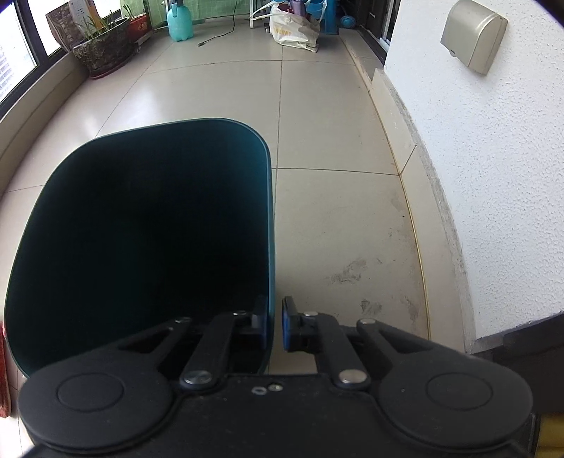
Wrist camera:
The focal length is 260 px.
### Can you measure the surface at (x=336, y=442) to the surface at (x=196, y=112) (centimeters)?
Around 77.7 cm.

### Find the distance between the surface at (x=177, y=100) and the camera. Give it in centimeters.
Around 69.6 cm.

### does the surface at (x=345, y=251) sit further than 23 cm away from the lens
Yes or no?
Yes.

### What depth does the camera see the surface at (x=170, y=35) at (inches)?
Around 42.3 in.

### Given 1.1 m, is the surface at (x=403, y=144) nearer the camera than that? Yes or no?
Yes.

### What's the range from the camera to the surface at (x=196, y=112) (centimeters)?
Around 65.5 cm.

